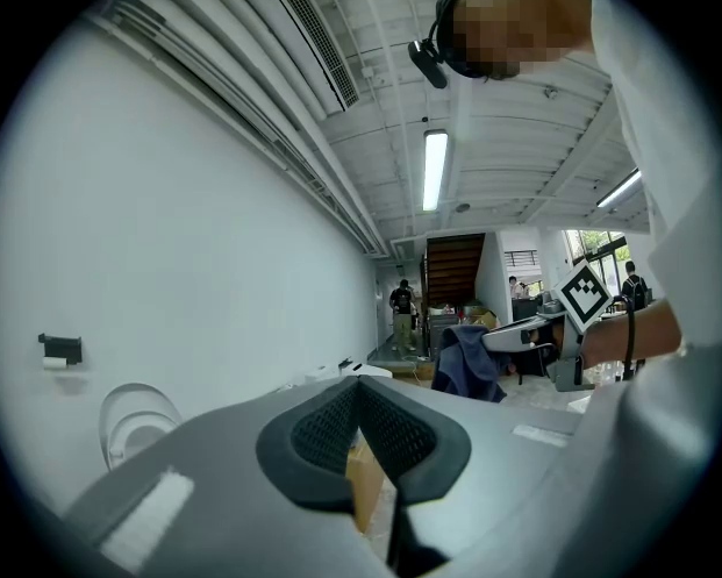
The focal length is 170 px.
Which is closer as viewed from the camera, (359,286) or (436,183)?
(436,183)

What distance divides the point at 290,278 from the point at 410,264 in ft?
12.554

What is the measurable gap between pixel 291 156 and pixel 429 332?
3.328m

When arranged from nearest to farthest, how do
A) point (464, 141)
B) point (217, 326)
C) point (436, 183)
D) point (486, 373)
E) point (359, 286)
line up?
point (486, 373), point (217, 326), point (464, 141), point (436, 183), point (359, 286)

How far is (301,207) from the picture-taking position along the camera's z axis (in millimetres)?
1693

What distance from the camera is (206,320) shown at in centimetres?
76.1

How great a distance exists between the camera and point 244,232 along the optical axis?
3.427 feet

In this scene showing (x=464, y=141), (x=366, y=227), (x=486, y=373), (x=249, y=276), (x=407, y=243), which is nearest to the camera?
(x=486, y=373)

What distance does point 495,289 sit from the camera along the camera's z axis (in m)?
3.062

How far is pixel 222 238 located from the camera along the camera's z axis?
882mm

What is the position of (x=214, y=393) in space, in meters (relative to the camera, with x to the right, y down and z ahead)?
(-0.813, 0.580, 0.717)

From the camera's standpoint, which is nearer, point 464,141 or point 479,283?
point 464,141

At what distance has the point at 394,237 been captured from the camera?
11.023ft

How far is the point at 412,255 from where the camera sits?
4.425 metres

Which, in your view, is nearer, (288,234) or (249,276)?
(249,276)

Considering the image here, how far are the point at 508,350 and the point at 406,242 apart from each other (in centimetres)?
369.4

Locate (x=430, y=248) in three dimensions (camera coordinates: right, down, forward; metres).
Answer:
(1.573, -0.922, 3.756)

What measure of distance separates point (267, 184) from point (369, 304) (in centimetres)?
290.4

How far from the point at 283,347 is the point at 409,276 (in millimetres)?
3999

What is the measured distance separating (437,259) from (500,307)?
1.740 m

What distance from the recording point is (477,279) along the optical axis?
393.1 centimetres

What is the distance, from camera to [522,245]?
280.5 cm

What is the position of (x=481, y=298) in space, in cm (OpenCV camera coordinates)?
(288.7, 21.9, 371.0)
